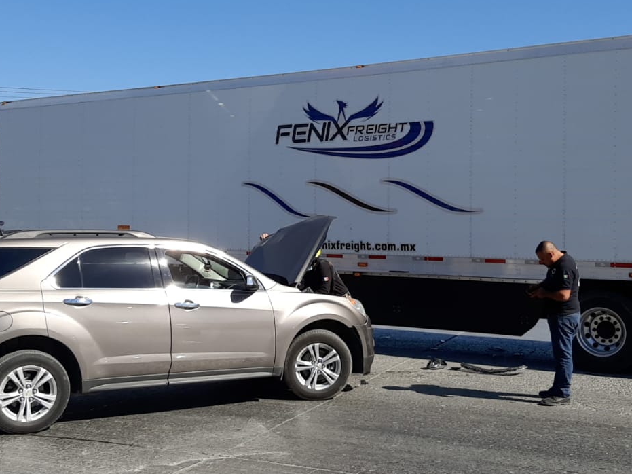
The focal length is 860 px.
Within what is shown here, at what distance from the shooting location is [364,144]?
38.1ft

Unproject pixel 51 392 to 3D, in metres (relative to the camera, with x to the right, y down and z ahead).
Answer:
(-2.18, 1.28, 7.08)

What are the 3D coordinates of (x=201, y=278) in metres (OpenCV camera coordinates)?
(-1.07, 0.38, 8.00)

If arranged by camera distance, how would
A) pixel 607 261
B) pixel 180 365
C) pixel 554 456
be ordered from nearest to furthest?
pixel 554 456, pixel 180 365, pixel 607 261

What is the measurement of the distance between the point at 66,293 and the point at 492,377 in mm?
5101

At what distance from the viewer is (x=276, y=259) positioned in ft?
31.9

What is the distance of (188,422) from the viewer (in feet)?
24.5

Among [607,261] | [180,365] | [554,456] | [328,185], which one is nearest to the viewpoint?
[554,456]

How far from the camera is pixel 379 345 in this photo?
41.9 feet

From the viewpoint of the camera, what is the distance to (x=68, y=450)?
654 centimetres

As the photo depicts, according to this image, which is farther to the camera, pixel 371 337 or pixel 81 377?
pixel 371 337

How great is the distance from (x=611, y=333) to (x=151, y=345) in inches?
225

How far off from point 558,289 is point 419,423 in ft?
6.91

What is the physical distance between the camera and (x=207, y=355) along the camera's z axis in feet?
25.2

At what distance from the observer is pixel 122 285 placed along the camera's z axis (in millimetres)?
7440

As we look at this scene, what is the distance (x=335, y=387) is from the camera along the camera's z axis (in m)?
8.43

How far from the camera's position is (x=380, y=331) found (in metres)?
14.5

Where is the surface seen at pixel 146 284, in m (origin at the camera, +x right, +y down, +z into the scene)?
(-1.49, 0.42, 7.54)

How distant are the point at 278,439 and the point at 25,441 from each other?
6.56ft

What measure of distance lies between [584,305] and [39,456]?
6.59 metres

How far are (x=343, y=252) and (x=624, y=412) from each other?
4804mm

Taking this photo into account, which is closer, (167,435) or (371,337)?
(167,435)

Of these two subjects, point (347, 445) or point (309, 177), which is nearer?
point (347, 445)
